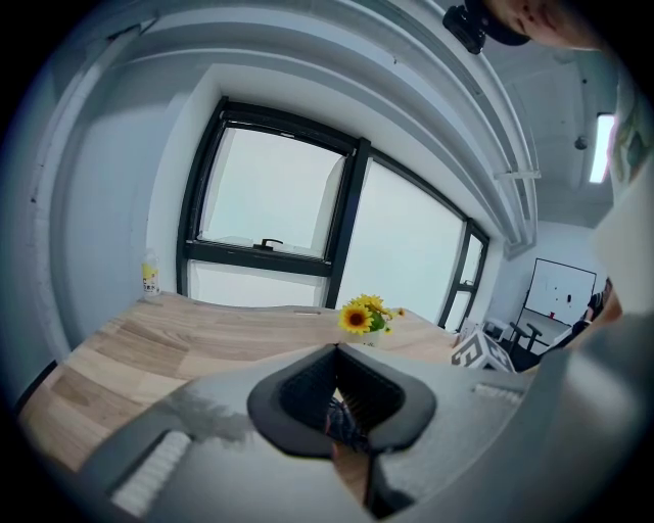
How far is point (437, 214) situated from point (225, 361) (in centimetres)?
181.9

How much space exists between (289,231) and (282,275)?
0.27m

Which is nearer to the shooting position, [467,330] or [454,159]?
[467,330]

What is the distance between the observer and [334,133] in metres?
0.80

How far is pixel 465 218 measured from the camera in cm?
145.4

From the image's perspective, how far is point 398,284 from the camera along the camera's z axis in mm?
1263

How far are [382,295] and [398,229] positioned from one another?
55.5 cm

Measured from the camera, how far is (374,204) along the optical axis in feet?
3.39

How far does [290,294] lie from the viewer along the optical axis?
953mm

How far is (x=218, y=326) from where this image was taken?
398 millimetres

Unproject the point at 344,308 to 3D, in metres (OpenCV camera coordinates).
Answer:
(0.042, 0.129, 0.425)

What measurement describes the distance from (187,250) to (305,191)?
74.9 cm

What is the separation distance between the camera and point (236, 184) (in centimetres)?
73.6

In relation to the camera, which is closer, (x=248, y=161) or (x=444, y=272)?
(x=248, y=161)

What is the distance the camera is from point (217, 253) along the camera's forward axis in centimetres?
72.2

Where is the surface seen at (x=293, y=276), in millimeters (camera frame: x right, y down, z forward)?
(-223, 79, 932)

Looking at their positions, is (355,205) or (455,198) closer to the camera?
(355,205)
